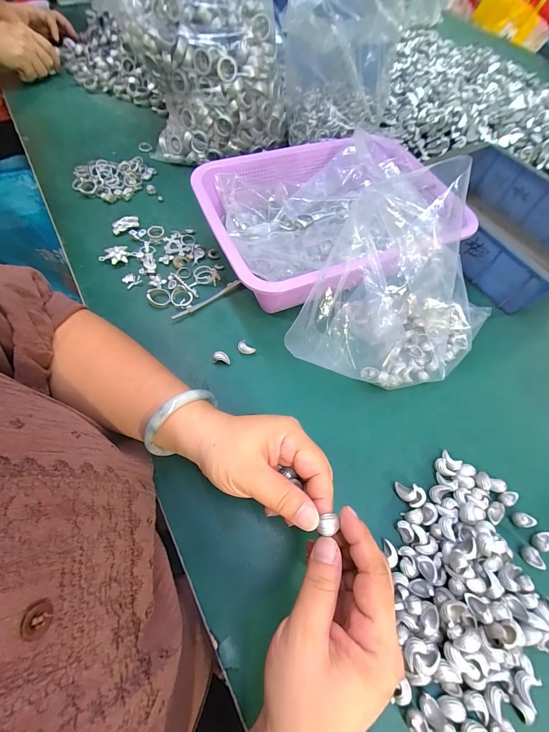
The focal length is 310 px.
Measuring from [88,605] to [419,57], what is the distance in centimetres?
113.1

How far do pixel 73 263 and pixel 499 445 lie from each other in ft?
1.765

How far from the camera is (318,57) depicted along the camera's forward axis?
457 mm

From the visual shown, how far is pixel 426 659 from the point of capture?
0.721 ft

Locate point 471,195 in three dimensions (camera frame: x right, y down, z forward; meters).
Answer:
(0.338, -0.293, 0.526)

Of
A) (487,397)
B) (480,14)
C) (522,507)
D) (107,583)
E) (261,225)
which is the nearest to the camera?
(107,583)

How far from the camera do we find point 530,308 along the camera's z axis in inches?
16.24

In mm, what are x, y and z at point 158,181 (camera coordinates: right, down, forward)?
(-185, -293, 486)

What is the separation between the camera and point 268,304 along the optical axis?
1.135ft

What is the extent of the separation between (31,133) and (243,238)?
446 millimetres

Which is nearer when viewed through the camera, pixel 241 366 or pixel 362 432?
pixel 362 432

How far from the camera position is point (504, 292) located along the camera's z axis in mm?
393

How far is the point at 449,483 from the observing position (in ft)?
0.941

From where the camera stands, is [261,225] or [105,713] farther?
[261,225]

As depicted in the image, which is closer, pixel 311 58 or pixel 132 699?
pixel 132 699

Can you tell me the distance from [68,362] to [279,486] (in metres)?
0.204

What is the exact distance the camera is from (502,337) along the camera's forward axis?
38.7cm

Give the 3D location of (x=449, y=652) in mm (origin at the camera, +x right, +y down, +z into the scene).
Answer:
(126, 207, 221)

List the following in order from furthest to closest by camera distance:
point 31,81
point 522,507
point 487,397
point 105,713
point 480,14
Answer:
point 480,14 > point 31,81 > point 487,397 > point 522,507 > point 105,713

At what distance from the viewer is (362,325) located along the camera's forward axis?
1.052 ft

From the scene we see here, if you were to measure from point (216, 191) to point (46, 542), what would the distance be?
39.6 cm

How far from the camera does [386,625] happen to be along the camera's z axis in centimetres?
16.3
